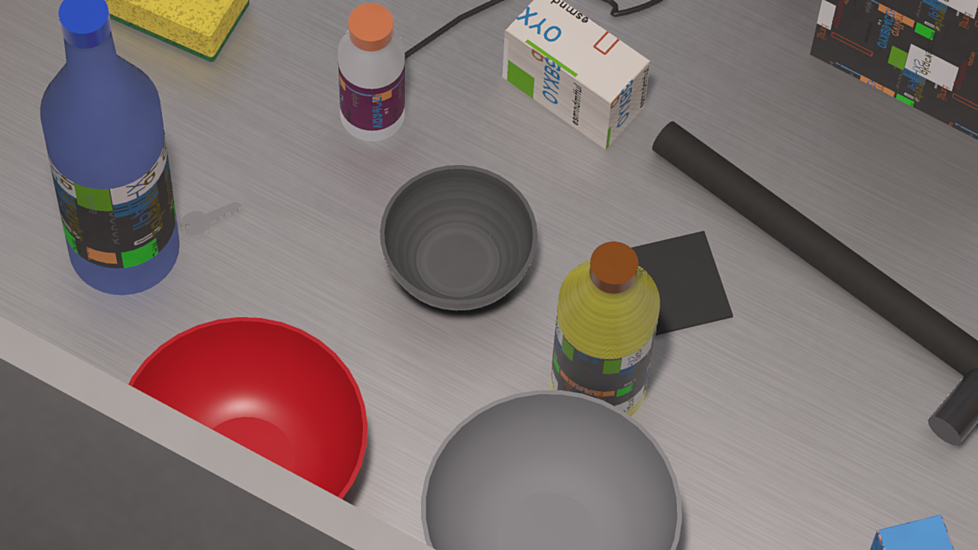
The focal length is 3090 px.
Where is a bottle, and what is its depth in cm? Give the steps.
Pixel: (108, 159)
Endpoints: (48, 154), (164, 137)
Size in the image = √((164 − 48)² + (154 − 137)²) = 117 px
Physical size ≈ 7.4 cm
Depth = focal length × physical size / size in the image = 3090 × 7.4 / 117 = 195.4 cm
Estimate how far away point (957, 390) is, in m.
2.056
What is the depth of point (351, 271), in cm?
211.1
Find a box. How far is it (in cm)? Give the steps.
Pixel: (575, 69)
Endpoints: (511, 23), (638, 112)
Size in the image = √((638 − 511)² + (112 − 23)²) = 155 px
Physical size ≈ 11.1 cm
Depth = focal length × physical size / size in the image = 3090 × 11.1 / 155 = 221.3 cm
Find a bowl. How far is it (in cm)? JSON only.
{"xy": [458, 237], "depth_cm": 212.1}
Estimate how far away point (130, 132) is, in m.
1.928
